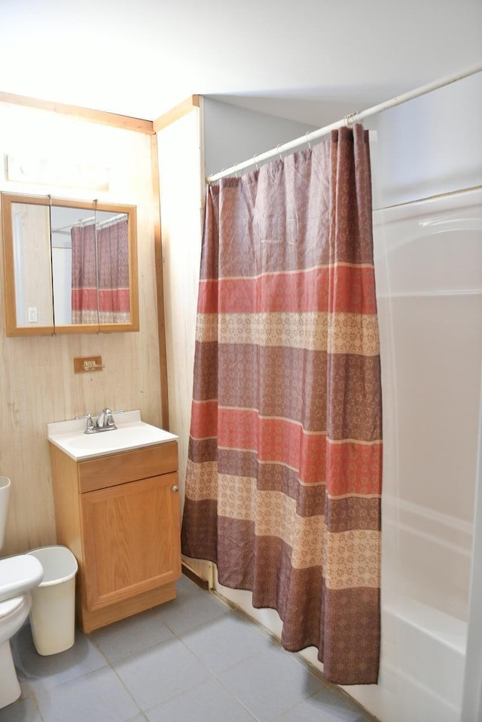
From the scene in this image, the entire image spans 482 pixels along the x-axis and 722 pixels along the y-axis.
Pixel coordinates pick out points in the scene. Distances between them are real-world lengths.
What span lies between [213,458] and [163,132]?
174 cm

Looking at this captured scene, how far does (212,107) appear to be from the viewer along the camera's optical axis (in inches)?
97.3

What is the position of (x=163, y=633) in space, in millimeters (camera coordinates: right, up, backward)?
(-358, -1265, -2367)

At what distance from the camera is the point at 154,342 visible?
9.58ft

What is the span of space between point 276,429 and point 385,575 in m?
0.66

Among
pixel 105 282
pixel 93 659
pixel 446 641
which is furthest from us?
pixel 105 282

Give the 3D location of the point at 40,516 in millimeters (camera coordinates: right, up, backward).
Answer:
(-1015, -787, -2584)

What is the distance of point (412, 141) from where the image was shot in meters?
1.76

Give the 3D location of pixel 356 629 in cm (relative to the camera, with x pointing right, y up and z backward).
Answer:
(40, -92, -176)

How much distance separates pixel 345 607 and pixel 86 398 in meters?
1.65

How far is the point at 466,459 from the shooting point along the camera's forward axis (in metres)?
1.72

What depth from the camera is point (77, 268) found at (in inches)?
99.1

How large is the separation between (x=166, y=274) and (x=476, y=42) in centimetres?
175

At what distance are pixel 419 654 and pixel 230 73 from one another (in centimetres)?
235

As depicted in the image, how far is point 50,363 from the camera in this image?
2.57 metres

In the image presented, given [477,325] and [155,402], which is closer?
[477,325]

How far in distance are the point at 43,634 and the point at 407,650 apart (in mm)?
1497

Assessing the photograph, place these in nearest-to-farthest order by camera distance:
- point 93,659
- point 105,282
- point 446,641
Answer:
point 446,641 < point 93,659 < point 105,282

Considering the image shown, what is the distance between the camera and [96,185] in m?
2.64

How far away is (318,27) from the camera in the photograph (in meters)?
1.80

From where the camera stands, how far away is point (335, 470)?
1697 millimetres
